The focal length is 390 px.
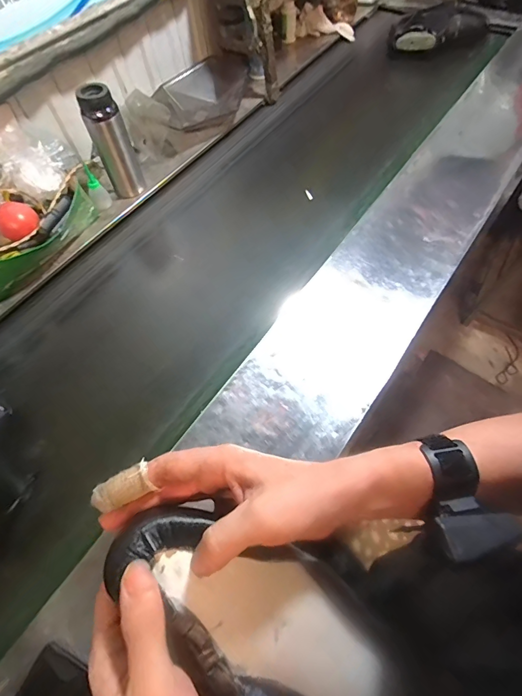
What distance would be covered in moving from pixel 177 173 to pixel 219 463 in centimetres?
96.6

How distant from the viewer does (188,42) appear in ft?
3.568

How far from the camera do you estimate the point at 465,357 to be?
1.462 metres

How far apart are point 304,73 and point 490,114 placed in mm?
545

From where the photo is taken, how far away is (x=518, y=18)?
1074 mm

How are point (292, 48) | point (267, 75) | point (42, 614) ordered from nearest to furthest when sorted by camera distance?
point (42, 614), point (267, 75), point (292, 48)

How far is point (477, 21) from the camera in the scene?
105.3 centimetres

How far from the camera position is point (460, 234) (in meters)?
0.836

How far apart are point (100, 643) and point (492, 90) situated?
1.369 meters

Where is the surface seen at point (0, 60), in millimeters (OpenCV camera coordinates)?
(-490, -542, 735)

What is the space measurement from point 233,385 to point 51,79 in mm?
788

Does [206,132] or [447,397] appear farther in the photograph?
[447,397]

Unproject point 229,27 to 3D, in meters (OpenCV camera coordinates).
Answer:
(-0.086, -0.886, 1.079)

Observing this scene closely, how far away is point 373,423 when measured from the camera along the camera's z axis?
1.489 m

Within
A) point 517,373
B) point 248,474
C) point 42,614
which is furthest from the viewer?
point 517,373

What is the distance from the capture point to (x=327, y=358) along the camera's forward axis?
728 mm

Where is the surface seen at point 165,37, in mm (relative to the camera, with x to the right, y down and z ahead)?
(-251, -819, 1029)

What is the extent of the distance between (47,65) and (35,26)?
0.062 metres

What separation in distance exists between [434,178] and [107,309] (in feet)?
2.662

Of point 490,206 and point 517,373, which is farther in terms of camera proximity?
point 517,373

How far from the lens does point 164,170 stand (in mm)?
1014

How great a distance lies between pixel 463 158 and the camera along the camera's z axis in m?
0.934

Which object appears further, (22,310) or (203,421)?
(22,310)
